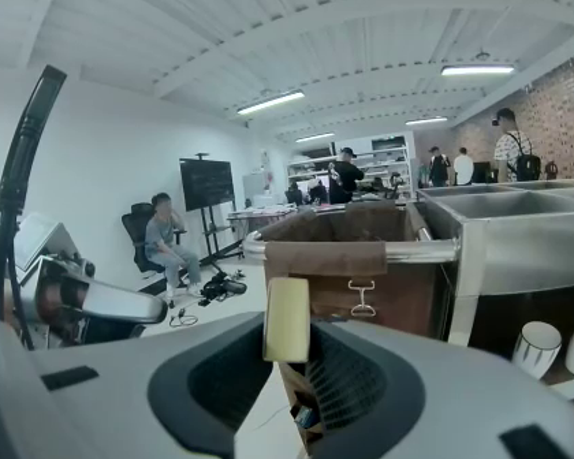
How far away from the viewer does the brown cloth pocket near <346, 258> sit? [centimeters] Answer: I'd say 23.2 cm.
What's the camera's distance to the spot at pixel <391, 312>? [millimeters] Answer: 253 mm, roughly.
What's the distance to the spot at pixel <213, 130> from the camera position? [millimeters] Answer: Close to 3729 mm.
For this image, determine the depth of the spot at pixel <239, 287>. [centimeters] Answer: 262.3 cm or so.
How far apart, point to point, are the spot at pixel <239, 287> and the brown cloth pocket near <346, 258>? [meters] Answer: They're about 2.591 m apart.
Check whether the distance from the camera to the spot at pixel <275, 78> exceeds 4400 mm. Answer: No
